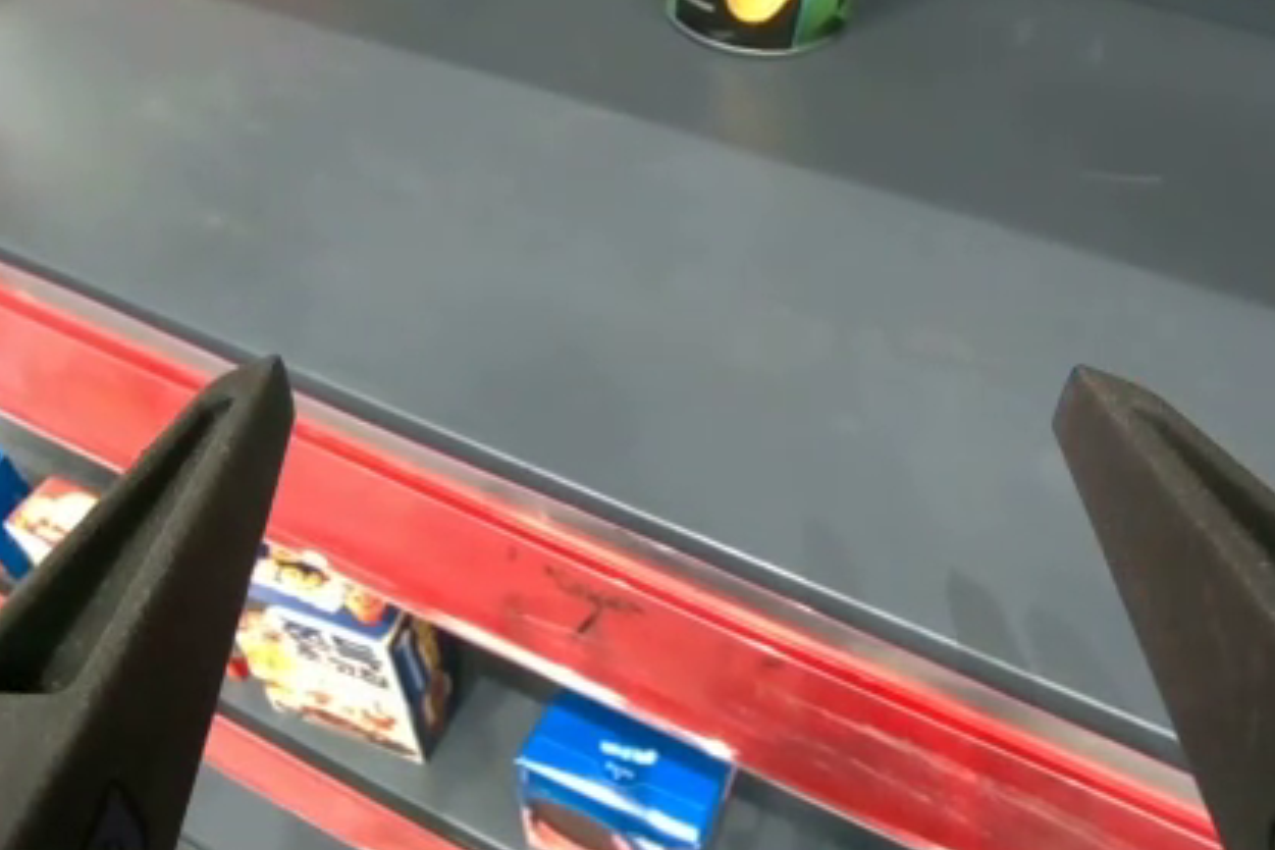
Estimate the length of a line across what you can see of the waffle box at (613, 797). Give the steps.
Real span ≈ 9.4 cm
Endpoints: (521, 752), (705, 842)
Span in the image = √((705 − 521)² + (842 − 752)²) = 205 px
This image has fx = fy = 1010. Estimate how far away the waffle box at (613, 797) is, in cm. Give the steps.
Depth = focal length × real span ÷ span in the image = 1010 × 9.4 ÷ 205 = 46.3 cm
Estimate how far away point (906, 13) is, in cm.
39.8
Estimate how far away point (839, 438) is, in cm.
26.9
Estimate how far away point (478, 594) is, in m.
0.279
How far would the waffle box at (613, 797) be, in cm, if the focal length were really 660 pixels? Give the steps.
Depth = focal length × real span ÷ span in the image = 660 × 9.4 ÷ 205 = 30.3 cm
